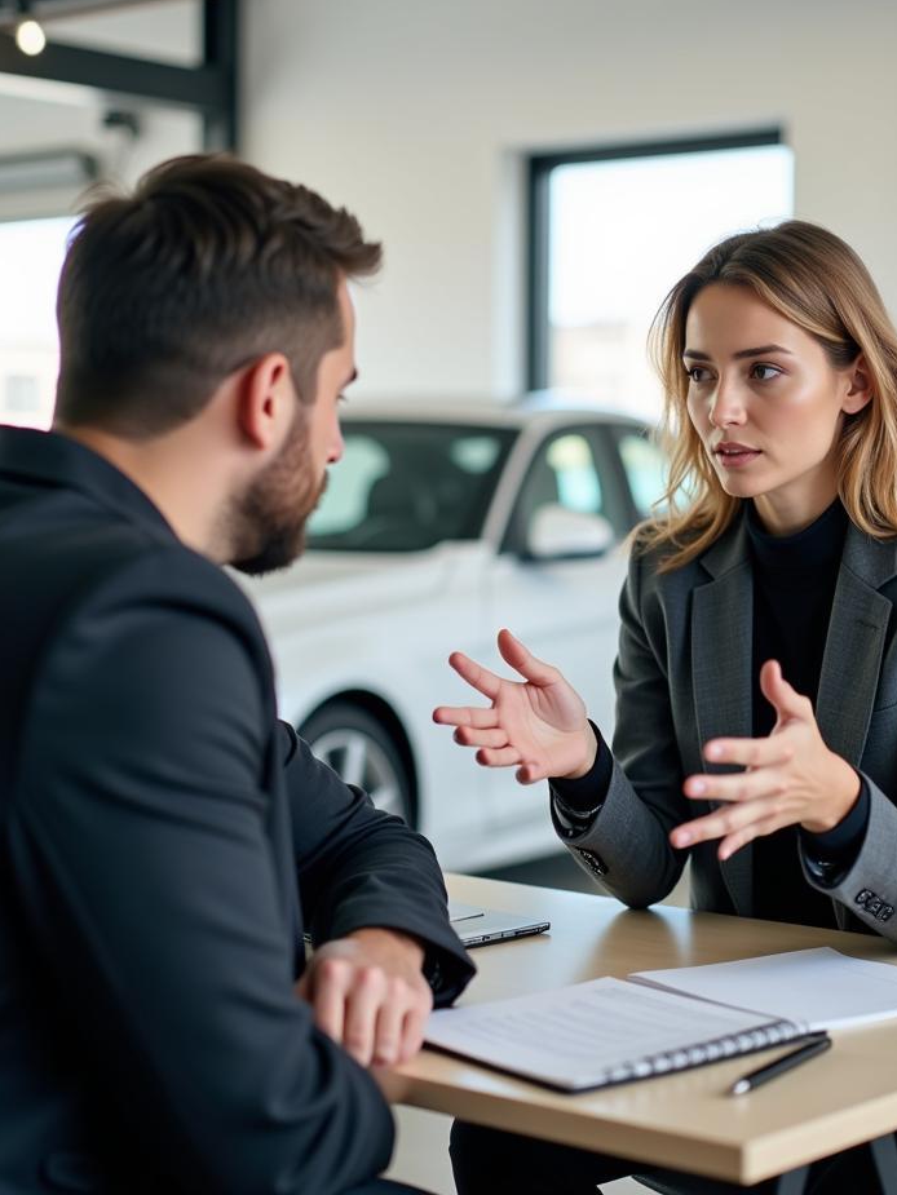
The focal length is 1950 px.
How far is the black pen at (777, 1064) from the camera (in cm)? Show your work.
Edge pixels: (729, 1094), (830, 1038)
Real size across the line of sight ≈ 9.0 cm
Apparent size = √((830 − 729)² + (1094 − 1038)²) = 115 px
Distance = focal length × real size / apparent size = 1950 × 9.0 / 115 = 152.6 cm
